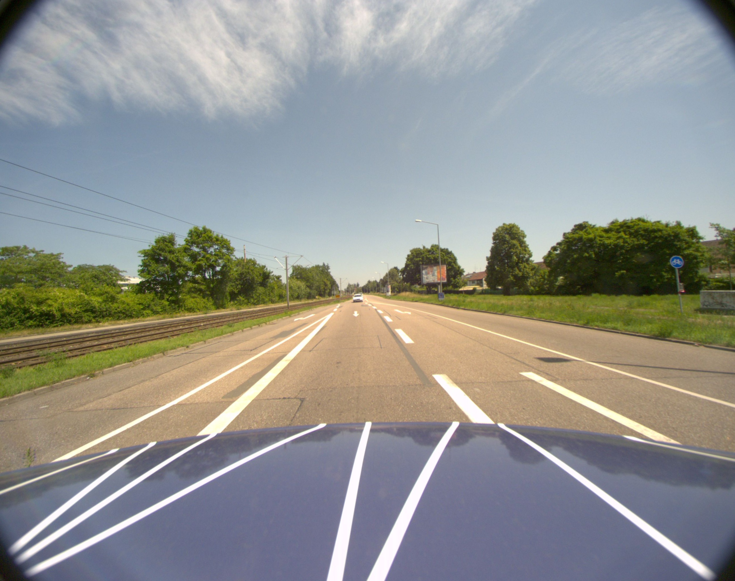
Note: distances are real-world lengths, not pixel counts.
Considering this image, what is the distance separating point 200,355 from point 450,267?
6883cm

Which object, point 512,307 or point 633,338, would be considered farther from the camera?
point 512,307

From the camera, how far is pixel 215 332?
12.7 m

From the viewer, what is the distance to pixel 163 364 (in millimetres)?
7384

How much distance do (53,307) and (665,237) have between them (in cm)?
5688

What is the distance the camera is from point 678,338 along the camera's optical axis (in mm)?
7307

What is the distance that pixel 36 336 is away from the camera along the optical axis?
16337 mm

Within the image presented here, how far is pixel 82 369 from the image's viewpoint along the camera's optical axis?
649 centimetres

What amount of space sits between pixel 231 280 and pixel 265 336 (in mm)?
38357

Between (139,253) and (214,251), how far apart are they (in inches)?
463

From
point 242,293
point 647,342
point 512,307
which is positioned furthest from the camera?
point 242,293

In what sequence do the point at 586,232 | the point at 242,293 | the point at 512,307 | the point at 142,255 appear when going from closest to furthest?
the point at 512,307, the point at 142,255, the point at 586,232, the point at 242,293

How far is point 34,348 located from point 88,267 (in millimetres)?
98527

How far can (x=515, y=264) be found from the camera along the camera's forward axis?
50.4 m

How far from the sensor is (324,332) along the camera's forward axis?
38.4 feet

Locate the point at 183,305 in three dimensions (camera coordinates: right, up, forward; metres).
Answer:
(-22.38, -1.42, 31.13)

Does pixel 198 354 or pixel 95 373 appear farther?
pixel 198 354

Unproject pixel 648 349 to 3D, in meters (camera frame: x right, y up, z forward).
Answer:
(7.63, -1.52, 7.05)

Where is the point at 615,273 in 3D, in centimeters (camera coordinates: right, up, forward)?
(3046, 243, 3192)

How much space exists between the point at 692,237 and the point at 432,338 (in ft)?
137

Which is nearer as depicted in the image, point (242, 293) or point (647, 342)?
point (647, 342)

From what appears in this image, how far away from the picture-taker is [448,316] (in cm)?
1677

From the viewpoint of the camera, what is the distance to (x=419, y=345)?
8079 mm
